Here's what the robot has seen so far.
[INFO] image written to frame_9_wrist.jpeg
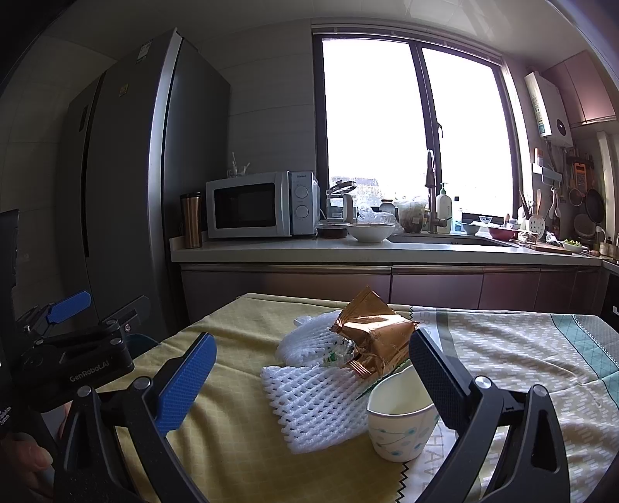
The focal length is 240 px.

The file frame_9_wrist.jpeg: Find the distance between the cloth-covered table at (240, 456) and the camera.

Roughly 157mm.

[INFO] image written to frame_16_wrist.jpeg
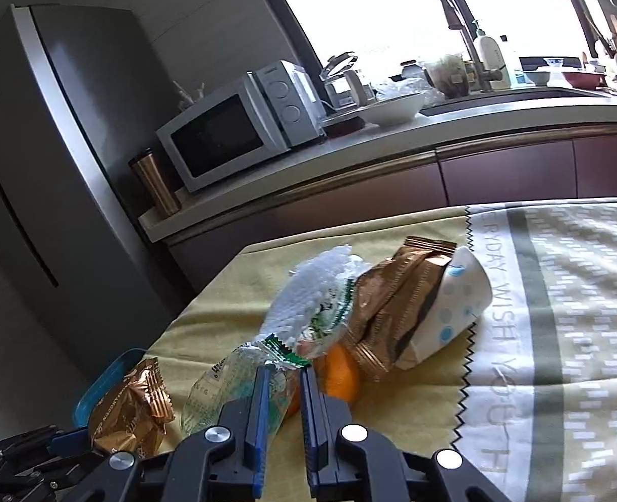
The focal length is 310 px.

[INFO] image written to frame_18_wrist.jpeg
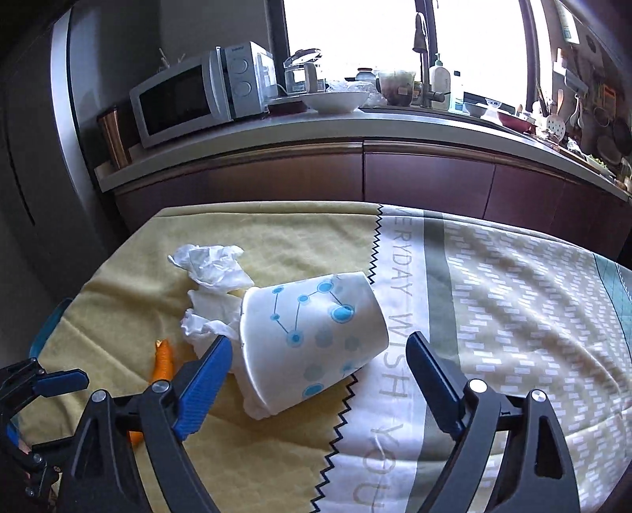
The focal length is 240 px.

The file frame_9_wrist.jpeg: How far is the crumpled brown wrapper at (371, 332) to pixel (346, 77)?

Roughly 1533mm.

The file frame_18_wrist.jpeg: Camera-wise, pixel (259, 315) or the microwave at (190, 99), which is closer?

Pixel (259, 315).

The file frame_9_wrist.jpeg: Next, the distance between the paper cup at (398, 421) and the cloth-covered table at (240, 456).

Roughly 142mm.

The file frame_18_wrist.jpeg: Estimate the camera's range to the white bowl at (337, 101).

Roughly 484mm.

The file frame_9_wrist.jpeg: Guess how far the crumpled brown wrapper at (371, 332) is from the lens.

Roughly 224mm.

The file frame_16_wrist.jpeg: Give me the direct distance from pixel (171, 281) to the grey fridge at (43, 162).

Roughly 553mm.

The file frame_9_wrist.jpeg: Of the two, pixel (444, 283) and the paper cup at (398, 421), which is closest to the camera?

The paper cup at (398, 421).

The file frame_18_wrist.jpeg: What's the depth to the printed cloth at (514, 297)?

Roughly 166mm.

